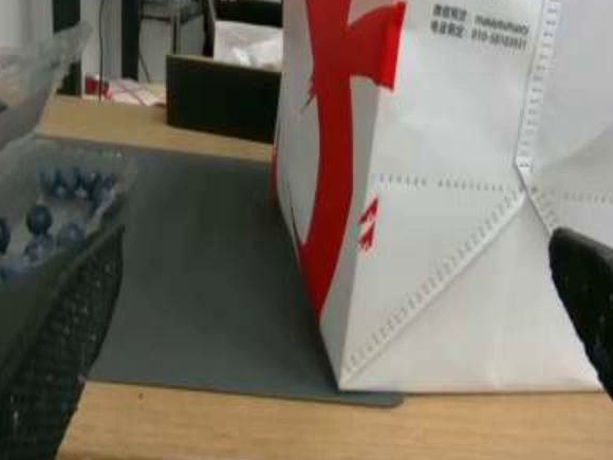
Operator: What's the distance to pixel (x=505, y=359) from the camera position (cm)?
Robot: 30.4 centimeters
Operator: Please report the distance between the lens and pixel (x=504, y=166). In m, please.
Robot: 0.274 meters
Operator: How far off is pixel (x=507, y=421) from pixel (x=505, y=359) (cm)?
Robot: 2.8 centimeters
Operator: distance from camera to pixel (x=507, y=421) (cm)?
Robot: 29.1 centimeters
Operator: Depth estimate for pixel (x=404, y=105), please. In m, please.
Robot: 0.251 meters
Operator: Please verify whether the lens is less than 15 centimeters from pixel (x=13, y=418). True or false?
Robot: True
